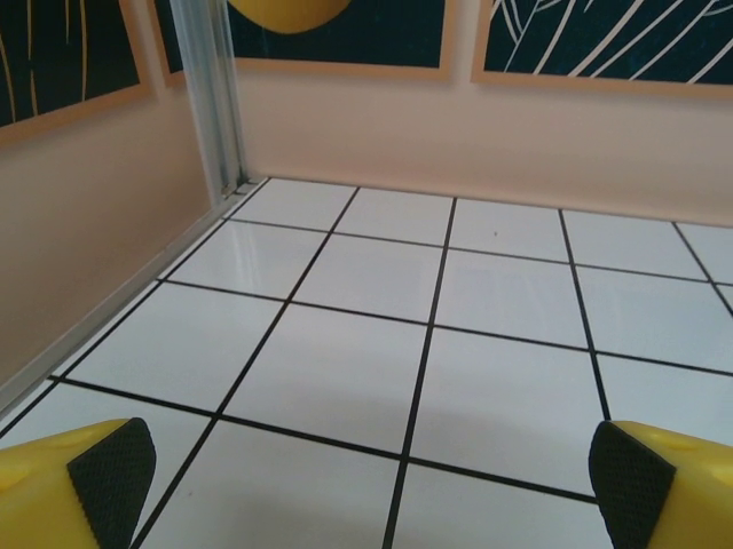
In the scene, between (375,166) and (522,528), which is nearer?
(522,528)

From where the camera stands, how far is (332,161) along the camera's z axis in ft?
1.656

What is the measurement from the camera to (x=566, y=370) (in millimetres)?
263

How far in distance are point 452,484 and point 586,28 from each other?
38.7 cm

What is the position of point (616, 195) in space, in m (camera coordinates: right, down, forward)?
(0.251, -0.082, 0.447)

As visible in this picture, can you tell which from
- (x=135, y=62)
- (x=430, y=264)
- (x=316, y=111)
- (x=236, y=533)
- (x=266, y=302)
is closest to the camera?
(x=236, y=533)

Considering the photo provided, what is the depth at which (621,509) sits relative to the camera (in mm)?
83

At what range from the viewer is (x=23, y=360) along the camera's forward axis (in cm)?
29.9

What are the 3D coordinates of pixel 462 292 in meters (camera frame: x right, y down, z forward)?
(0.070, 0.011, 0.325)

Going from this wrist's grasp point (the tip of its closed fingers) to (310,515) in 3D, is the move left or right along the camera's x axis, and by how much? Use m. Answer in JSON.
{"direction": "left", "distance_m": 0.024}

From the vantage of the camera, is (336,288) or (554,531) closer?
(554,531)

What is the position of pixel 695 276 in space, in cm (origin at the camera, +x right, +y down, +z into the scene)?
(25.3, -0.1, 34.2)

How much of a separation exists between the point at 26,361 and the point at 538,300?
0.352 m

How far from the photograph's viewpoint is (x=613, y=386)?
25.4 cm

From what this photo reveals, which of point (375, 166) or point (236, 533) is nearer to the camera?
point (236, 533)

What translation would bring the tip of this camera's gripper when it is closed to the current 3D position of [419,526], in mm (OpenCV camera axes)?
(22, 71, 96)

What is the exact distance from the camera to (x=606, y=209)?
0.456m

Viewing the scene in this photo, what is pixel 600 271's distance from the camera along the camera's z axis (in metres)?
0.348

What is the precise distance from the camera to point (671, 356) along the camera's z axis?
27.2 centimetres

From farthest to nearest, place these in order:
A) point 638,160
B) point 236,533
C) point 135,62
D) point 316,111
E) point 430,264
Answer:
1. point 316,111
2. point 638,160
3. point 135,62
4. point 430,264
5. point 236,533

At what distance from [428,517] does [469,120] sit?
37.0 cm

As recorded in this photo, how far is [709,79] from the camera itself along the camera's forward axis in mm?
381

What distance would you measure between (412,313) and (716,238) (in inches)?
11.50

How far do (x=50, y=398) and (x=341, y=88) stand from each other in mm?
369

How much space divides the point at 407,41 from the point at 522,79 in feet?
0.372

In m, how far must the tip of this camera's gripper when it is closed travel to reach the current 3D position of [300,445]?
0.140

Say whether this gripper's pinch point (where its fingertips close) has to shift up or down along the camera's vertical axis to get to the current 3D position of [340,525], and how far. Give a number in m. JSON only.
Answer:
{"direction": "down", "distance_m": 0.071}
